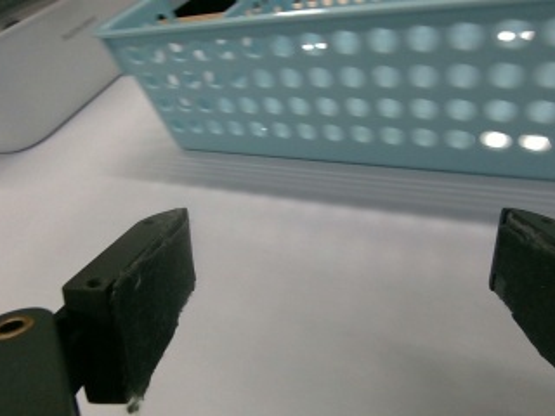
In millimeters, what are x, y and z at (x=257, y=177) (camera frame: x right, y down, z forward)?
(-11, -17, 217)

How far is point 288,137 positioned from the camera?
0.674 feet

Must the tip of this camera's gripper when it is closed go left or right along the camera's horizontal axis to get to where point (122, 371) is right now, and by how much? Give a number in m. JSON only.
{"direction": "left", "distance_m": 0.046}

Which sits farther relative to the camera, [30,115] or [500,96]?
[30,115]

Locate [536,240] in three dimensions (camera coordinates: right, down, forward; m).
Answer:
(0.055, 0.007, 0.075)

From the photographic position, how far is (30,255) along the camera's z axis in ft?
0.740

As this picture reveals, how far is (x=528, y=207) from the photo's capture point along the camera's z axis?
15.2 centimetres

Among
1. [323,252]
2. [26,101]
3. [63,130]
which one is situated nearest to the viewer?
[323,252]

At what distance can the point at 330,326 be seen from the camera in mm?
141

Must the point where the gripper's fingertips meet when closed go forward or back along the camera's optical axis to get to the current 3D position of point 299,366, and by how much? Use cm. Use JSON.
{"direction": "forward", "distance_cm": 2.3}

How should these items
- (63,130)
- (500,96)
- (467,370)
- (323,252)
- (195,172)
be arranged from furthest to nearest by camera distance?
(63,130) > (195,172) > (323,252) > (500,96) > (467,370)

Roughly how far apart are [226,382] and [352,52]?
0.136 meters

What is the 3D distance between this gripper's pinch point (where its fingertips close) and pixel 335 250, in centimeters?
5.6

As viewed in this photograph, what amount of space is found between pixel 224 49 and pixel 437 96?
0.324ft

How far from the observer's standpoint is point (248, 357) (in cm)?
14.2

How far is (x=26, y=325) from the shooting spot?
0.066 meters

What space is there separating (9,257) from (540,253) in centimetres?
26.1

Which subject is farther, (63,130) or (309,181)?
(63,130)

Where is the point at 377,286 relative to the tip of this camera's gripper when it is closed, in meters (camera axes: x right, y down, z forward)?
(0.021, 0.025, 0.036)

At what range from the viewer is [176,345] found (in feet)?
0.509

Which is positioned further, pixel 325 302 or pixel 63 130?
pixel 63 130

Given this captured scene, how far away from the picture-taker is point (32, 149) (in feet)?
1.067

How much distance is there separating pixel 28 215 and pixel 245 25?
0.192m

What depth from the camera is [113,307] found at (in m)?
0.065

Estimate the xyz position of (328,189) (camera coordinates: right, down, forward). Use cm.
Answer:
(2.7, -0.9, 19.4)

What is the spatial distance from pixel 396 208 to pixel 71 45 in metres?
0.318

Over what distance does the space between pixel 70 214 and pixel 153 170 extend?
0.056 meters
